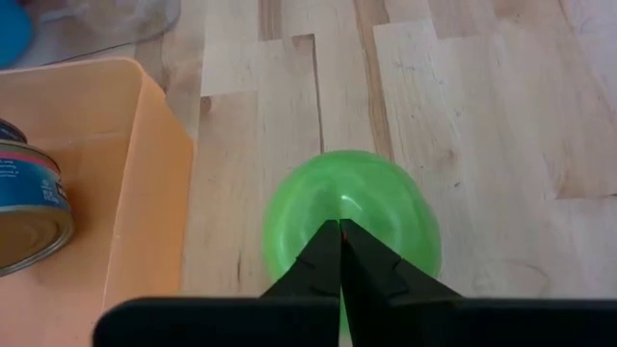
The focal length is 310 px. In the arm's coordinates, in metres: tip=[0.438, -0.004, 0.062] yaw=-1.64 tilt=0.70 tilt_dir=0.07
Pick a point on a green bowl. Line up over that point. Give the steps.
Green bowl: at (348, 184)
Where the gripper would land: (344, 253)
Gap right in the picture ≈ 0.004 m
Gap up in the picture ≈ 0.019 m
Picture right, in the arm's axes = (cos(yaw), sin(yaw)) = (cos(-1.64), sin(-1.64)) = (-0.069, -0.998)
Picture up, in the arm's axes = (-sin(yaw), cos(yaw)) = (0.998, -0.069)
Move = gap right · picture right + gap up · picture up = 0.004 · (-0.069, -0.998) + 0.019 · (0.998, -0.069) = (0.019, -0.005) m
Goal = tip + move = (0.438, -0.004) + (0.019, -0.005) = (0.457, -0.009) m
Distance to move = √(0.019² + (-0.005)²) = 0.01965 m
Lined up to begin with (within 0.02 m)? 0.01965 < 0.02, so yes
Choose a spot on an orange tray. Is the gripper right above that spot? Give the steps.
Orange tray: at (89, 110)
Where the gripper would land: (344, 253)
Gap right in the picture ≈ -0.158 m
Gap up in the picture ≈ 0.087 m
Picture right, in the arm's axes = (cos(yaw), sin(yaw)) = (cos(-1.64), sin(-1.64)) = (-0.069, -0.998)
Picture up, in the arm's axes = (-sin(yaw), cos(yaw)) = (0.998, -0.069)
Move = gap right · picture right + gap up · picture up = -0.158 · (-0.069, -0.998) + 0.087 · (0.998, -0.069) = (0.098, 0.152) m
Goal = tip + move = (0.438, -0.004) + (0.098, 0.152) = (0.536, 0.148) m
Distance to move = √(0.098² + 0.152²) = 0.181 m
Lined up (within 0.02 m)? 0.181 ≥ 0.02, so no
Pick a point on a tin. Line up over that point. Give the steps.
Tin: at (35, 208)
Where the gripper would land: (344, 253)
Gap right in the picture ≈ -0.157 m
Gap up in the picture ≈ 0.019 m
Picture right, in the arm's axes = (cos(yaw), sin(yaw)) = (cos(-1.64), sin(-1.64)) = (-0.069, -0.998)
Picture up, in the arm's axes = (-sin(yaw), cos(yaw)) = (0.998, -0.069)
Move = gap right · picture right + gap up · picture up = -0.157 · (-0.069, -0.998) + 0.019 · (0.998, -0.069) = (0.030, 0.155) m
Goal = tip + move = (0.438, -0.004) + (0.030, 0.155) = (0.468, 0.151) m
Distance to move = √(0.030² + 0.155²) = 0.158 m
Lined up to begin with (within 0.02 m)? 0.158 ≥ 0.02, so no
